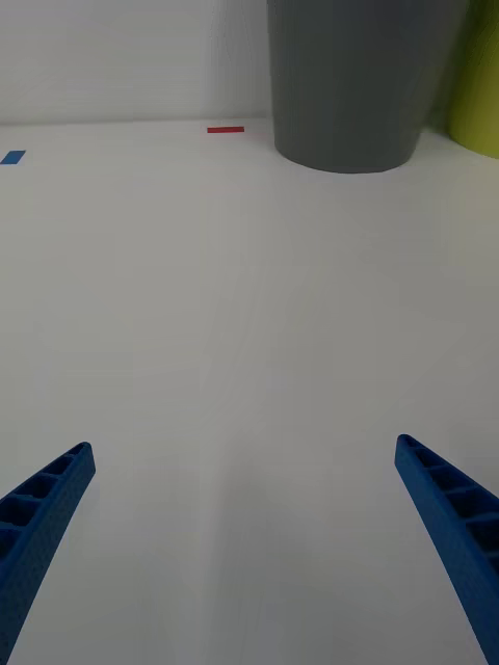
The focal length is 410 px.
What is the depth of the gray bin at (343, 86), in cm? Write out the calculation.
True span ≈ 15.6 cm
Opposite edges: (272, 86), (437, 86)
Span in pixels = 437 - 272 = 165 px
Depth = focal length * true span / span in pixels = 410 * 15.6 / 165 = 38.8 cm
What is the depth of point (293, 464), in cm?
19.4
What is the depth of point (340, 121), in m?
0.381
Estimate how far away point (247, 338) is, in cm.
25.3
